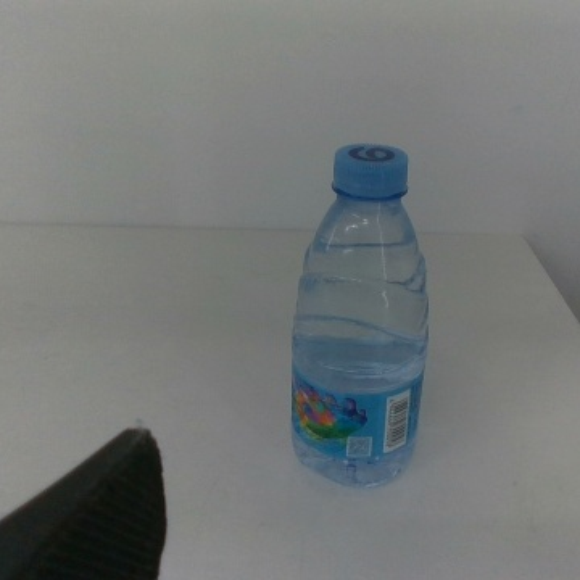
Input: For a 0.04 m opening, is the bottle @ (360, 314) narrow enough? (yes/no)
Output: No.
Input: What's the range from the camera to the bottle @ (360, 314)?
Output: Somewhere near 32.4 cm.
